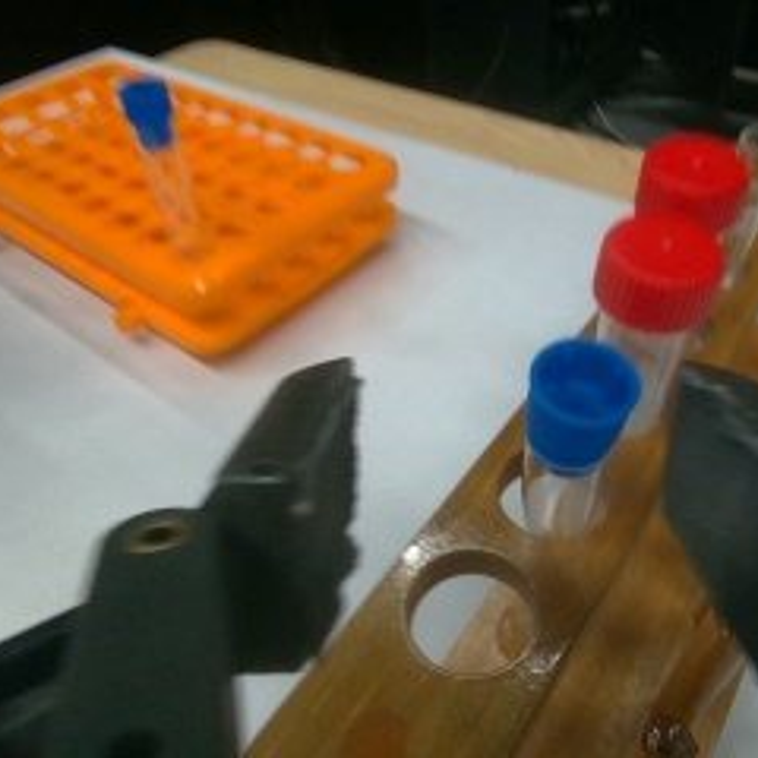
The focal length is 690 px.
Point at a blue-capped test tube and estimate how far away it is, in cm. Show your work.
Position in the image: (146, 96)
Edges: (141, 81), (182, 250)
Size in the image = √((182 - 141)² + (250 - 81)²) = 174 px
Actual size ≈ 6.0 cm
Distance = focal length × actual size / size in the image = 690 × 6.0 / 174 = 23.8 cm
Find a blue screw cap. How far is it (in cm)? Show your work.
Position in the image: (582, 371)
Edges: (584, 339), (584, 472)
Size in the image = 472 - 339 = 133 px
Actual size ≈ 2.1 cm
Distance = focal length × actual size / size in the image = 690 × 2.1 / 133 = 10.9 cm
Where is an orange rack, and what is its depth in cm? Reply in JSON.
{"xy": [33, 150], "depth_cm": 33.9}
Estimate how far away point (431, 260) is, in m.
0.339
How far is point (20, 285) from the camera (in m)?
0.339
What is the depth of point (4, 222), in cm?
34.1
